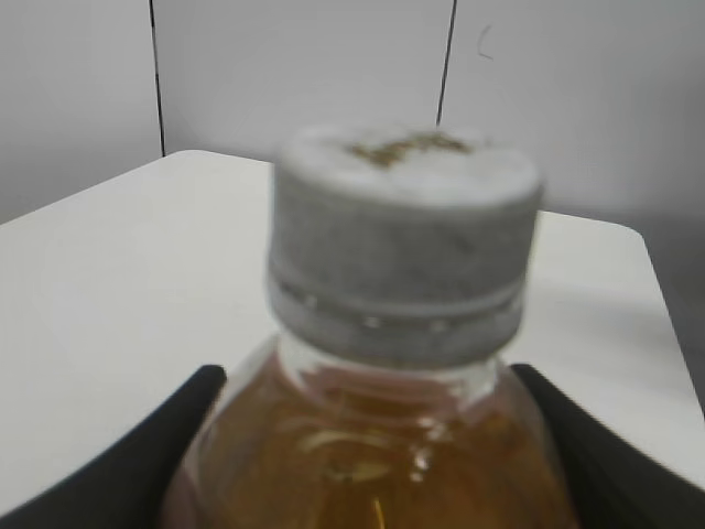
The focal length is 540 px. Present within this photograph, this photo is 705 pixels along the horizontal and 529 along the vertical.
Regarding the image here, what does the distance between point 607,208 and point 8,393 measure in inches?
18.47

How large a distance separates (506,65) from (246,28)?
245 mm

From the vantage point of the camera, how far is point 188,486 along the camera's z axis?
0.310 feet

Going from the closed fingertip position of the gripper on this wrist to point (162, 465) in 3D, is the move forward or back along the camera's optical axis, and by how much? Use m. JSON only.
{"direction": "back", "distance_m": 0.037}

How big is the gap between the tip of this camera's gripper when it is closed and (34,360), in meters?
0.233

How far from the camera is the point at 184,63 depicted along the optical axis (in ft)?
1.845

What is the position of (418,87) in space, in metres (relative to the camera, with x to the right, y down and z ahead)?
(0.058, -0.142, 0.485)

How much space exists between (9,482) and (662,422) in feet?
0.985

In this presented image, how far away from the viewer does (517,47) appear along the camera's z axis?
17.74 inches

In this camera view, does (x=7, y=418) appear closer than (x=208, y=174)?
Yes

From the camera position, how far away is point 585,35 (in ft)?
1.421

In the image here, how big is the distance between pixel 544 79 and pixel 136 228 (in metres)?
0.352

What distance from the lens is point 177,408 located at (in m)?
0.097

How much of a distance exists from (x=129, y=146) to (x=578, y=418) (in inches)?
23.22

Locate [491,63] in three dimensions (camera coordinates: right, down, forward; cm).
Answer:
(11.8, -15.5, 46.2)

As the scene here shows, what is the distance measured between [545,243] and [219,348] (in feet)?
0.919

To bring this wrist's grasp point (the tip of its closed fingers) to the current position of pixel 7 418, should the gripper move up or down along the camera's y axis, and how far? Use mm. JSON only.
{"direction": "down", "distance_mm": 43}

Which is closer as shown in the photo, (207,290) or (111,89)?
(207,290)

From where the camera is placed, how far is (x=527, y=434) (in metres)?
0.102

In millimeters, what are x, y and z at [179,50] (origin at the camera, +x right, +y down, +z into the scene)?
(-177, -201, 558)

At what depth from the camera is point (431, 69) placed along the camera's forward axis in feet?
1.555

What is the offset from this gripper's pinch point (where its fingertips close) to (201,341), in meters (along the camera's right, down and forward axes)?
(-0.088, 0.018, 0.185)

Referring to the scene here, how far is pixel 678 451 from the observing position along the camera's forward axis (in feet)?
0.852

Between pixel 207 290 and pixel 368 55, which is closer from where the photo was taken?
pixel 207 290

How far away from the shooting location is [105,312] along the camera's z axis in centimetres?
32.2

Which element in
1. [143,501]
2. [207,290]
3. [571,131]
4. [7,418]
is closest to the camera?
[143,501]

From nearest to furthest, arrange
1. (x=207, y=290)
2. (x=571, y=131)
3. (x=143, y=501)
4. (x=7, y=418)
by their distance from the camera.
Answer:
(x=143, y=501), (x=7, y=418), (x=207, y=290), (x=571, y=131)
